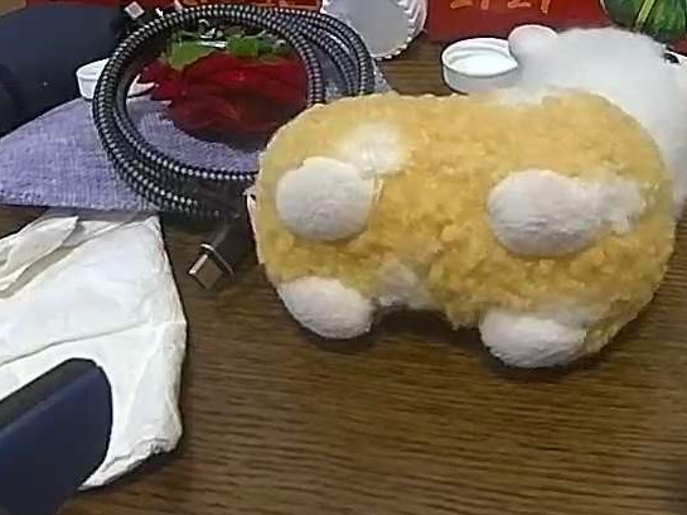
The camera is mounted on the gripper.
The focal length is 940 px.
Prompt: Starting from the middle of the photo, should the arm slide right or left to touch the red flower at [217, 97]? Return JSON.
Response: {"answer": "left"}

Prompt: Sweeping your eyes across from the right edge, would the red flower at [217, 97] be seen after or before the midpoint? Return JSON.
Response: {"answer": "after"}

